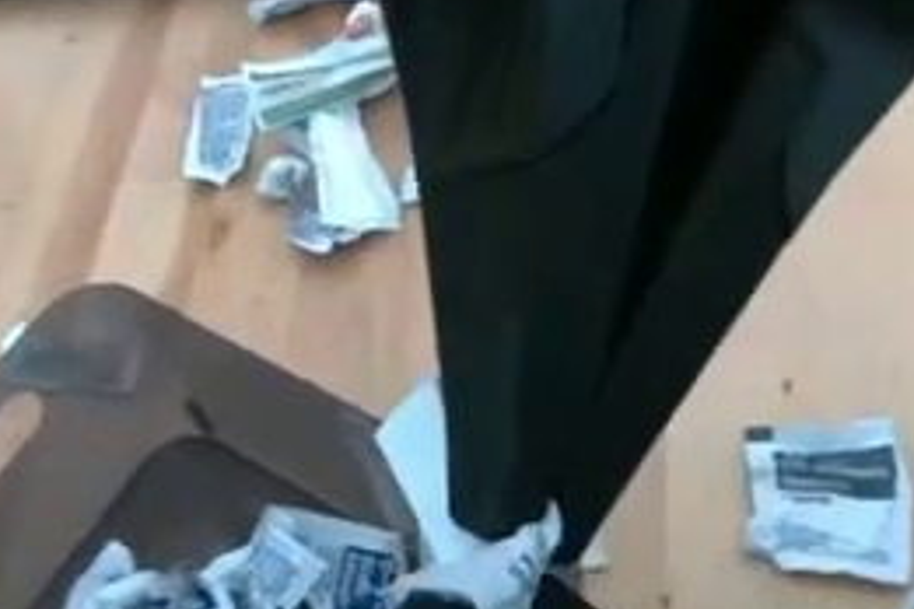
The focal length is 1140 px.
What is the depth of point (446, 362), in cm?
11.3
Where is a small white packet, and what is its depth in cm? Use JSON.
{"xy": [831, 484], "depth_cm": 35.4}
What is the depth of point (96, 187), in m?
0.50
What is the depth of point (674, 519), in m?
0.36
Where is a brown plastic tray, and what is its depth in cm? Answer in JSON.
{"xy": [131, 435], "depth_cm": 42.1}
